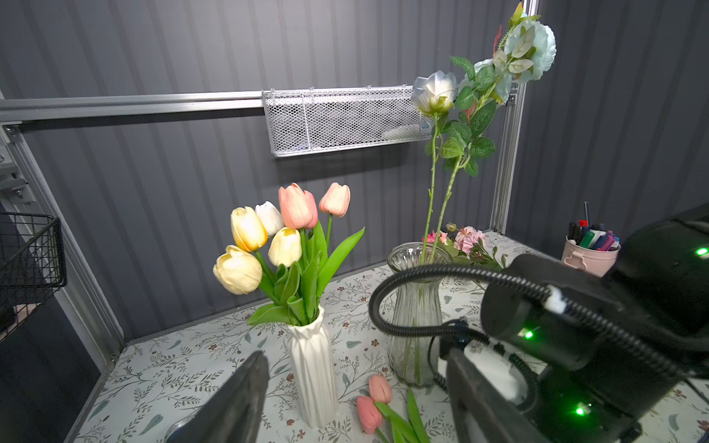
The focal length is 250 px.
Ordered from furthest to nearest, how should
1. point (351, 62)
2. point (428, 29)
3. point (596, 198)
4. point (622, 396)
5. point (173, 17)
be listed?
point (596, 198), point (428, 29), point (351, 62), point (173, 17), point (622, 396)

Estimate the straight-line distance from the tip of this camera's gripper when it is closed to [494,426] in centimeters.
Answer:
4.8

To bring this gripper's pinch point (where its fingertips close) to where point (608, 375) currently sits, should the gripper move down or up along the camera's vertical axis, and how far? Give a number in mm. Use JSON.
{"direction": "down", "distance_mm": 49}

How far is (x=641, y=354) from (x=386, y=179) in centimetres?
60.4

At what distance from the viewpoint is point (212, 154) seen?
20.75 inches

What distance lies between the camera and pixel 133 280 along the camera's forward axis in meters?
0.54

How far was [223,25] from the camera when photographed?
0.47 m

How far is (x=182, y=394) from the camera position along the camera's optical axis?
44.2 centimetres

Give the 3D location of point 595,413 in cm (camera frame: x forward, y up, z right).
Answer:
(17.7, -12.8, 17.2)

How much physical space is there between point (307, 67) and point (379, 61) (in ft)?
0.59

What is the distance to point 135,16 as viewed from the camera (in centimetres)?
42.1

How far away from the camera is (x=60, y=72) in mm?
410

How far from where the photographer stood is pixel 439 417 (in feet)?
1.25

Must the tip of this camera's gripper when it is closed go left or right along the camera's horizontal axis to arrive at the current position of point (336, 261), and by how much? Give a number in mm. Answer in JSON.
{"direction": "left", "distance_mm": 24}

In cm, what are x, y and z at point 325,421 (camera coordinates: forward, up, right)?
(37.9, -28.6, -4.4)

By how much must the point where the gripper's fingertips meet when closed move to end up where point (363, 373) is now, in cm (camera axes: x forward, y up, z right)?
(36.1, -21.1, 1.6)

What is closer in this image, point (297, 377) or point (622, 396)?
point (622, 396)

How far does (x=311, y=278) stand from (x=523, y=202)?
85.2 cm

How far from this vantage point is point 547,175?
767 millimetres

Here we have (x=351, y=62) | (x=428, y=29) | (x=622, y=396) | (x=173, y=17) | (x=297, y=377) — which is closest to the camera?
(x=622, y=396)

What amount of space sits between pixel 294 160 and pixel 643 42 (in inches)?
31.75

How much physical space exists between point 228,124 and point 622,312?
621 mm

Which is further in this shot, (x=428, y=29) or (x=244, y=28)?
(x=428, y=29)

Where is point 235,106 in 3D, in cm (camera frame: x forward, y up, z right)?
(50.4, 21.9, -24.2)

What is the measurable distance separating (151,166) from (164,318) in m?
0.34

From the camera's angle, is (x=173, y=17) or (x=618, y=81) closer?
(x=173, y=17)

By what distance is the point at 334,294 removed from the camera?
66.2 cm
